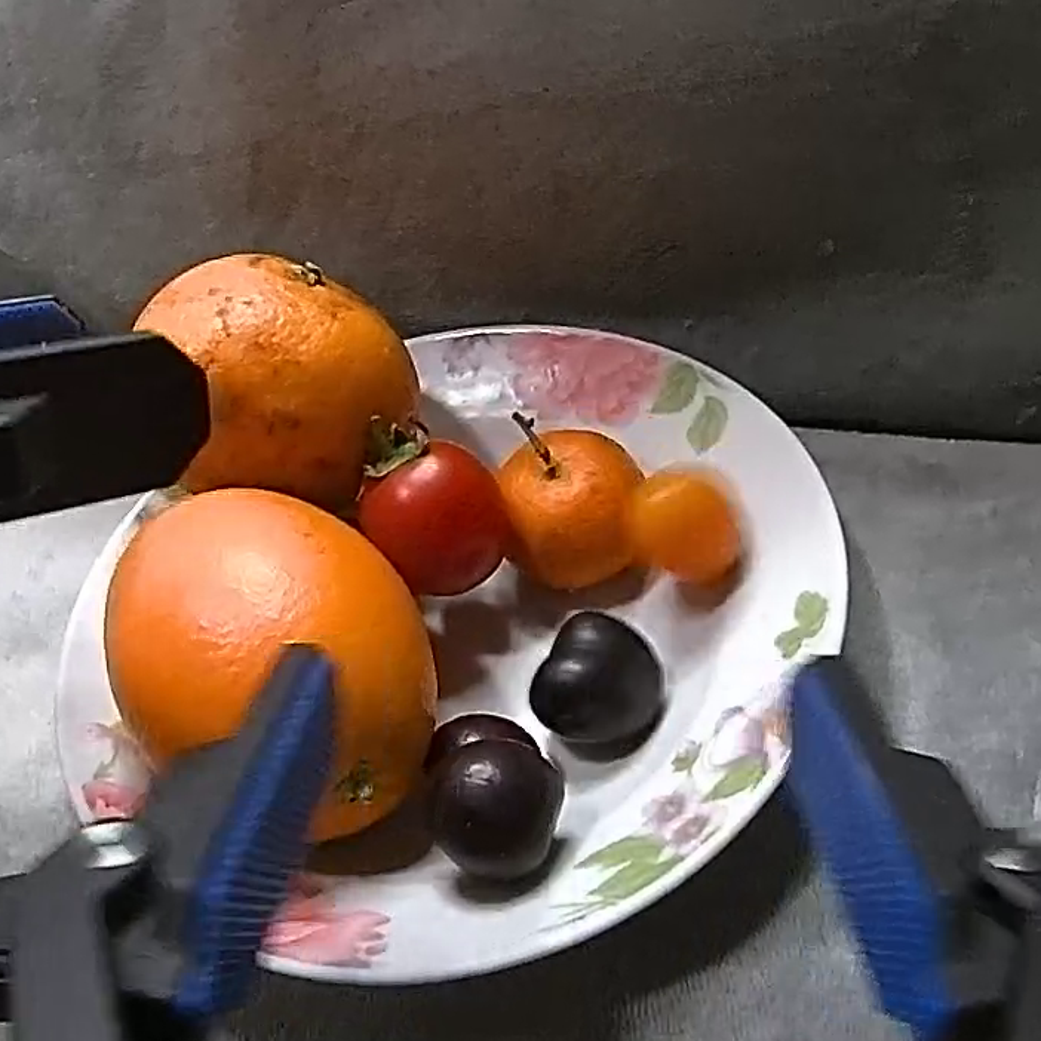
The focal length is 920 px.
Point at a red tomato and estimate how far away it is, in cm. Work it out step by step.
Location: (438, 519)
Edges: (395, 465), (489, 574)
Size in the image = √((489 − 395)² + (574 − 465)²) = 144 px
Physical size ≈ 3.1 cm
Depth = focal length × physical size / size in the image = 920 × 3.1 / 144 = 19.8 cm
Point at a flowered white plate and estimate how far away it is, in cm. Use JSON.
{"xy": [380, 908], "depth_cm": 14.6}
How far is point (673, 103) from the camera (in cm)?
20.2
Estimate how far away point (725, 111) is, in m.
0.201
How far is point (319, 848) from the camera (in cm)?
16.3
